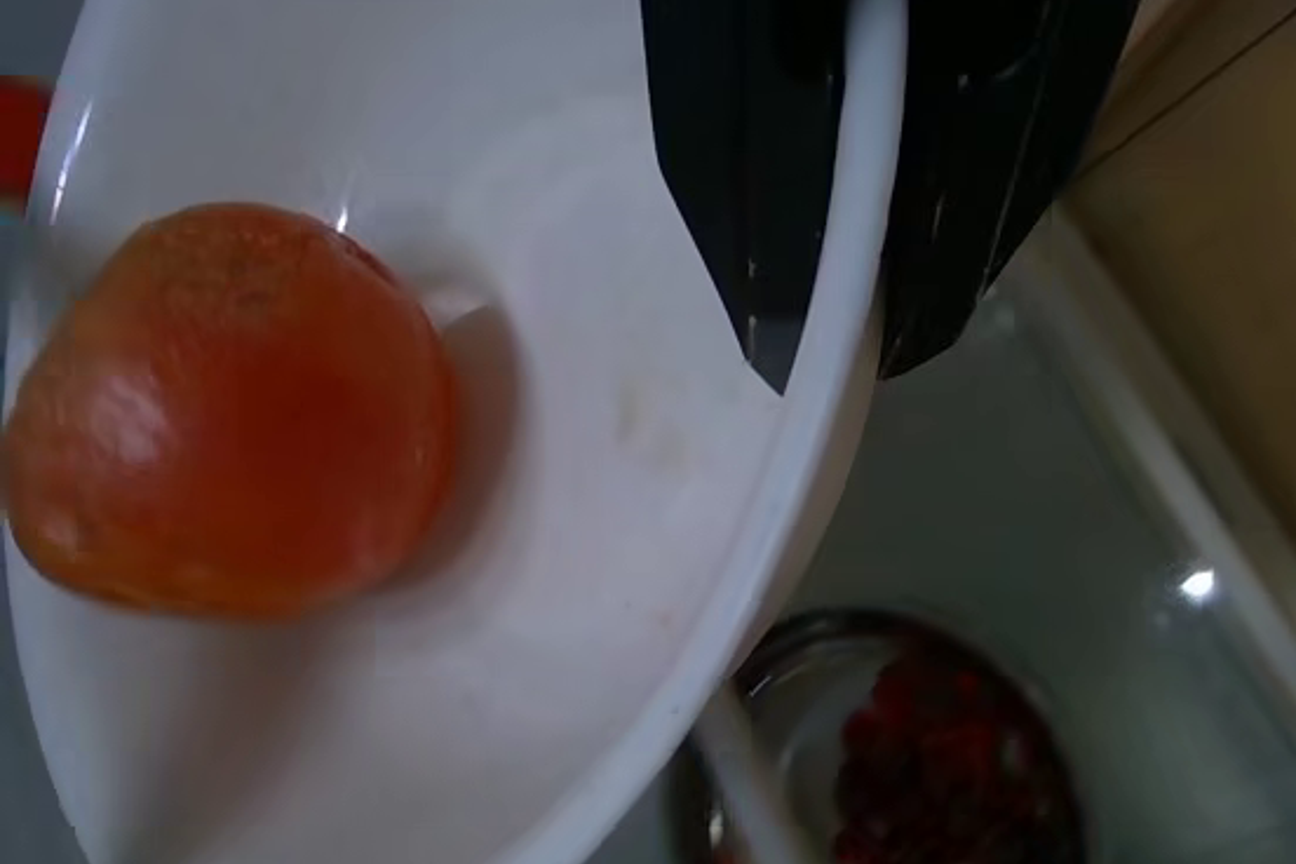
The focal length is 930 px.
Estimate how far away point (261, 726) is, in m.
0.149
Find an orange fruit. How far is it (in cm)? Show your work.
Position in the image: (226, 412)
Opposite edges: (213, 617), (253, 206)
Size in pixels = √((253 - 213)² + (617 - 206)²) = 413 px
Actual size ≈ 5.9 cm
Distance from the camera = focal length × actual size / size in pixels = 930 × 5.9 / 413 = 13.3 cm
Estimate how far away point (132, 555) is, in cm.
12.3
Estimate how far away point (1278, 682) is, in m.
0.381
